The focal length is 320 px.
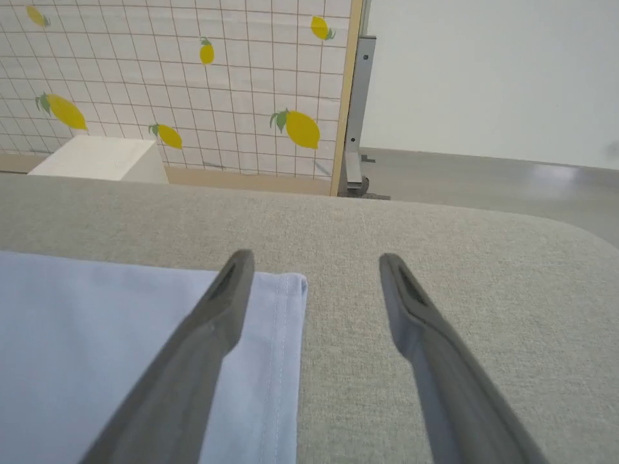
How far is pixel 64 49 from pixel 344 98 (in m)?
0.62

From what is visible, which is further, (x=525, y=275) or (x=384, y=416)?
(x=525, y=275)

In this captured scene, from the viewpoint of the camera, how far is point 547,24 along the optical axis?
71.0cm

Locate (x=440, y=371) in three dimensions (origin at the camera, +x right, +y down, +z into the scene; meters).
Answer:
(0.028, 0.030, 0.068)

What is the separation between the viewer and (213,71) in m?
0.68

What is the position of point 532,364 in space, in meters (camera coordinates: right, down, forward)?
(0.136, 0.081, 0.193)

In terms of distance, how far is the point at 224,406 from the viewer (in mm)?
161

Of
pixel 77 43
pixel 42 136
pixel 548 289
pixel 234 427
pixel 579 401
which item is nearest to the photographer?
pixel 234 427

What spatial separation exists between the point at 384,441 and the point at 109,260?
21.4 cm

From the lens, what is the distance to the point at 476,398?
0.199ft

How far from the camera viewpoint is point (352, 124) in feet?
2.94

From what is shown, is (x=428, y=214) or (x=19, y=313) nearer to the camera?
(x=19, y=313)

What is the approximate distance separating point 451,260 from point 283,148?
0.61 meters

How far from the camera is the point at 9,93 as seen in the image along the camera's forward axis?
0.74 meters

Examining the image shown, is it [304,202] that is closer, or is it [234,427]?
[234,427]

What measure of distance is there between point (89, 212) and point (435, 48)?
82.4 cm

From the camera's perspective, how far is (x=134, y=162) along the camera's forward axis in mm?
725

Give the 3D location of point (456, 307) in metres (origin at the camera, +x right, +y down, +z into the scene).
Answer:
(0.102, 0.052, 0.221)

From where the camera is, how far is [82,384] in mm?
164

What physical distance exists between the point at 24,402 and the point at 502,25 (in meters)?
0.99

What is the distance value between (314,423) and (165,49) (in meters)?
0.75

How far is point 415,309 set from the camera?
0.273 feet

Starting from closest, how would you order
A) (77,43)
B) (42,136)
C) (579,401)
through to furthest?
(579,401), (77,43), (42,136)
